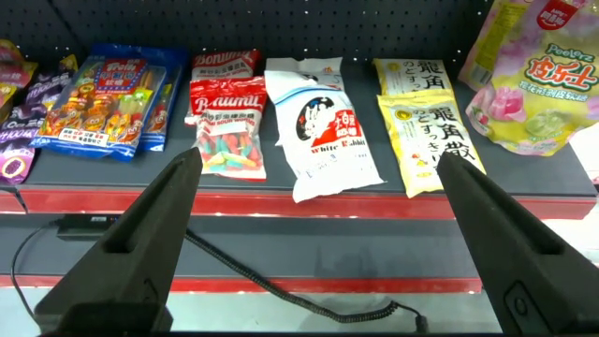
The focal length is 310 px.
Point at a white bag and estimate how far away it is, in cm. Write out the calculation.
Position in the image: (322, 126)
Edge pixels: (310, 78), (338, 192)
Size in the image = sqrt((338 - 310)^2 + (192 - 78)^2) = 117 px
Real size ≈ 17.8 cm
Distance = focal length * real size / size in the image = 310 * 17.8 / 117 = 47.2 cm
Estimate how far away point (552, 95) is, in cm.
41.3
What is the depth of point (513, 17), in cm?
44.1
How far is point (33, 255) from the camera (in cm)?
79.7
